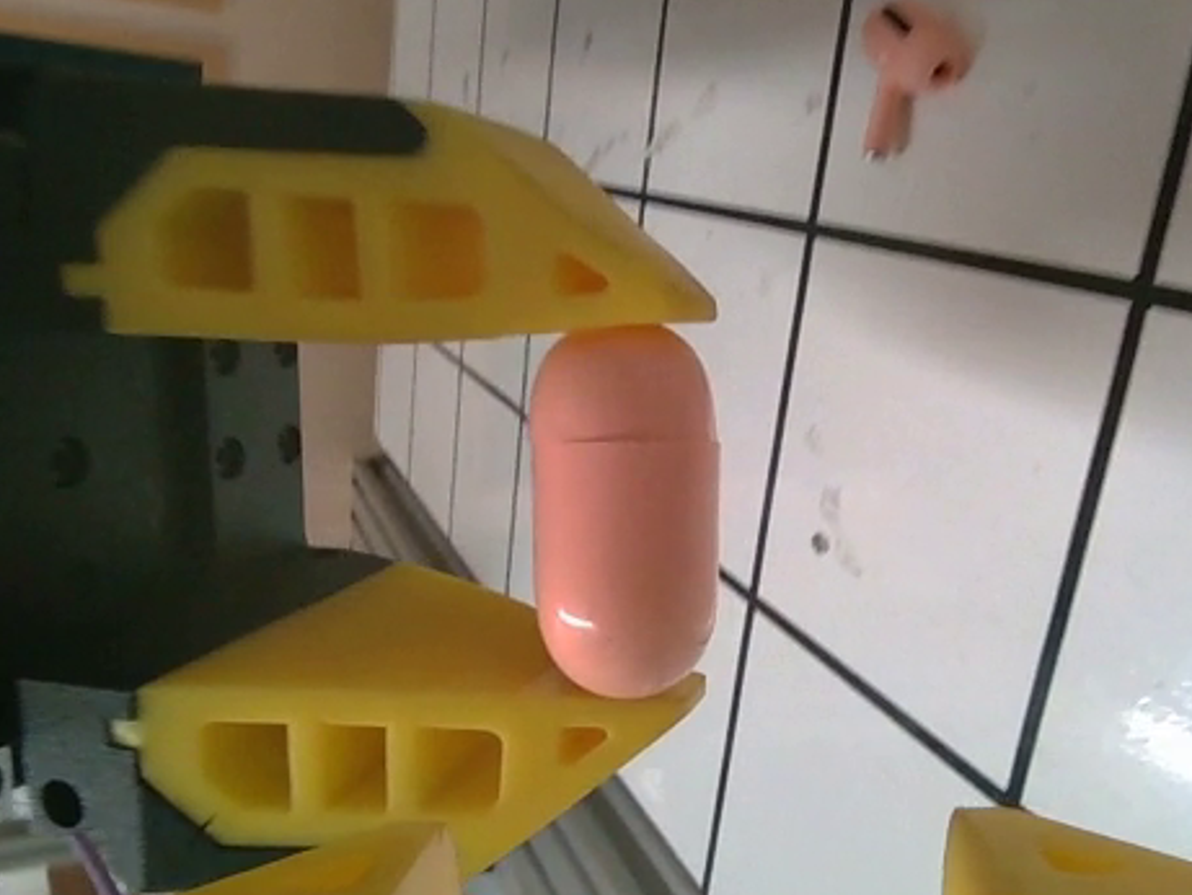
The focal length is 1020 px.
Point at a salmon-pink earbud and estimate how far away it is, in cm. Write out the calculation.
Location: (919, 50)
Edge pixels: (878, 78), (963, 76)
Size in the image = sqrt((963 - 878)**2 + (78 - 76)**2) = 85 px
True size ~ 1.7 cm
Depth = focal length * true size / size in the image = 1020 * 1.7 / 85 = 20.4 cm
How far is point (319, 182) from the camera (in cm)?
10.4
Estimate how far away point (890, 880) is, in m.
0.23
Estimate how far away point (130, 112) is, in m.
0.10
